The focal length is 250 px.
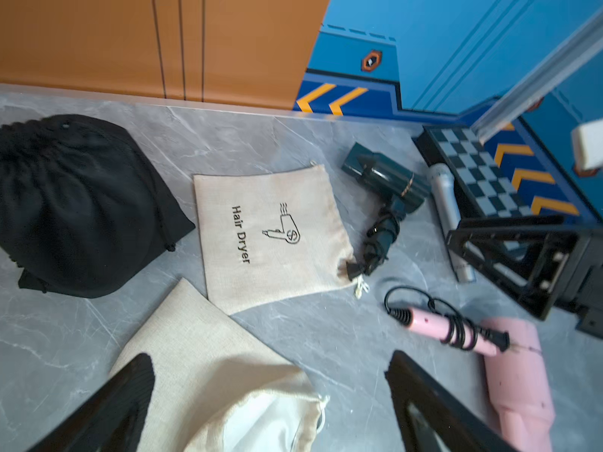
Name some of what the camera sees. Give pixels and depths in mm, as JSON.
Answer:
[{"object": "dark hair dryer", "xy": [388, 180], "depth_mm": 482}, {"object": "pink hair dryer", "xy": [513, 364], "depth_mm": 394}, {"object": "full black drawstring bag", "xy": [59, 203], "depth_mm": 160}, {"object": "slim grey microphone", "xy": [445, 196], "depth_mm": 548}]

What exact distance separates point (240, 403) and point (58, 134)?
0.871ft

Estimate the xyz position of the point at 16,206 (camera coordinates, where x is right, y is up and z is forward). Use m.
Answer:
(-0.186, 0.012, 0.144)

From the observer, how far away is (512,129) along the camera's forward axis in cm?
76.0

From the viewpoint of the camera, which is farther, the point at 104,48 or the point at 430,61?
the point at 430,61

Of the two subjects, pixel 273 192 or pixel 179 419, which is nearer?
pixel 179 419

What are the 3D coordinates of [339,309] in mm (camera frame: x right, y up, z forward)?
(55, -118, 395)

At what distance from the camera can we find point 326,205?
460mm

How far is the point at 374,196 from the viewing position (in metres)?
0.526

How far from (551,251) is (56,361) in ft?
1.511

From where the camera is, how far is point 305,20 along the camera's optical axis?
0.436 meters

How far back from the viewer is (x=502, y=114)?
0.755 m

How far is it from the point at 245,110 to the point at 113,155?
0.378 metres

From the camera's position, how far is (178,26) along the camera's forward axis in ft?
1.270

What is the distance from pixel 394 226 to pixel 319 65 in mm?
333

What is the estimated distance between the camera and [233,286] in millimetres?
347

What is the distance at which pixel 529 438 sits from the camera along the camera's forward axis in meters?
0.362

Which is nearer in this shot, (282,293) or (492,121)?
(282,293)
